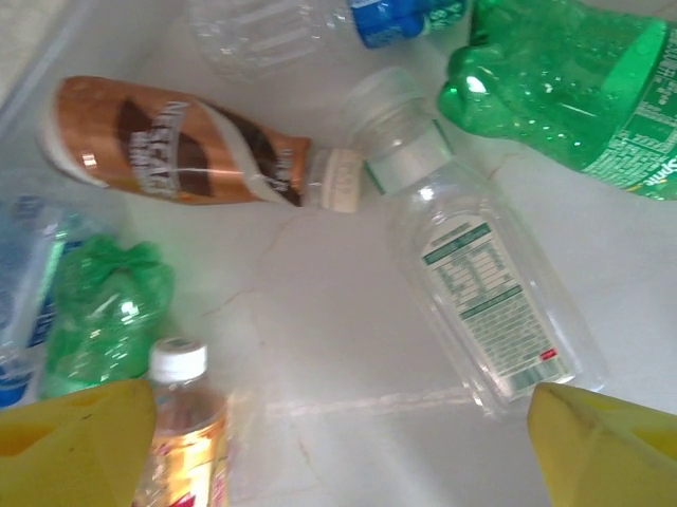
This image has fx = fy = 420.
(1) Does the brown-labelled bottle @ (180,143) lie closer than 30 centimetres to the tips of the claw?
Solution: yes
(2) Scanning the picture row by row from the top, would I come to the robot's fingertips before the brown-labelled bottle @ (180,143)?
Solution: no
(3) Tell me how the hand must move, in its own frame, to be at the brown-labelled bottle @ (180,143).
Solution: left: 7.7 centimetres; up: 3.1 centimetres; forward: 13.0 centimetres
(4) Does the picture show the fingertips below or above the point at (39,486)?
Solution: above
